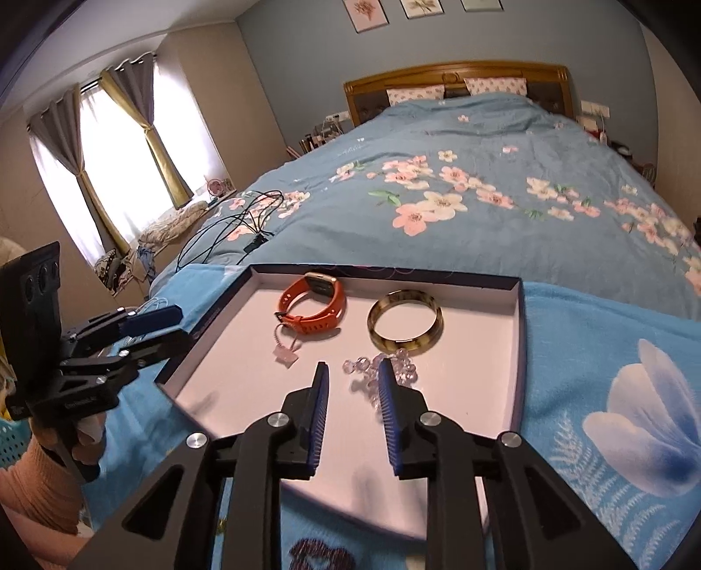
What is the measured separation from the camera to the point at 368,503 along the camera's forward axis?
5.06 inches

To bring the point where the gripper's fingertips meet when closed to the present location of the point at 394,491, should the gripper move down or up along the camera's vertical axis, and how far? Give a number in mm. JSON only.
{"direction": "down", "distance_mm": 75}

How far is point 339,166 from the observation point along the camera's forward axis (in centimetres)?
85.7

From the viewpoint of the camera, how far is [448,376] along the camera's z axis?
175mm

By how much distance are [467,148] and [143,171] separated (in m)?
2.549

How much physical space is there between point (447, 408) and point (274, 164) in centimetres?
292.2

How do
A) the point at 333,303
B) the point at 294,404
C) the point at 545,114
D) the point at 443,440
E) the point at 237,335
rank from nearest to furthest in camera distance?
the point at 443,440 → the point at 294,404 → the point at 333,303 → the point at 237,335 → the point at 545,114

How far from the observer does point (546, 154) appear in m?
0.644

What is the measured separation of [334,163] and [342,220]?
587 mm

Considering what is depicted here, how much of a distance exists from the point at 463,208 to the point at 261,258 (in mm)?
413

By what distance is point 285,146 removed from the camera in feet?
8.301

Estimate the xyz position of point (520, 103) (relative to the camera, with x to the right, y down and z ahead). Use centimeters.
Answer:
(100.2, -119.5, 102.7)

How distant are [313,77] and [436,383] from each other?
106.63 inches

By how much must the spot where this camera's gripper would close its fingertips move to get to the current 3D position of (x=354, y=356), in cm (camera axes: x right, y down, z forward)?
(0.1, 0.6, 8.3)

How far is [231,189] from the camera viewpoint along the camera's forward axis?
86.88 inches

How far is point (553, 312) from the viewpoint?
6.80 inches

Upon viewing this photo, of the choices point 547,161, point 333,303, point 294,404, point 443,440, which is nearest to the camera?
point 443,440

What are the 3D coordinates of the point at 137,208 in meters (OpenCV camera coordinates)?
(-1.914, -0.855, 1.722)

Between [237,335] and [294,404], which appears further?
[237,335]

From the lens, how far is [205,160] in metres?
2.054

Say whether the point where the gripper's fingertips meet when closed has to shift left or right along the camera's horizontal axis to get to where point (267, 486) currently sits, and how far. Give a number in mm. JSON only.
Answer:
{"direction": "left", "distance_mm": 21}

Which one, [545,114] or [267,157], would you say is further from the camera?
[267,157]

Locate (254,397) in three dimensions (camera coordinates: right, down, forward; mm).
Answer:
(-83, 80, 210)

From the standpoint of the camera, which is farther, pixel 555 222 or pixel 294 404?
pixel 555 222

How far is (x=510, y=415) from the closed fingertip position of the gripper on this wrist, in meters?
0.099

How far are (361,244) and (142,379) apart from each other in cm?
40.3

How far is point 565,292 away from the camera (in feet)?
0.579
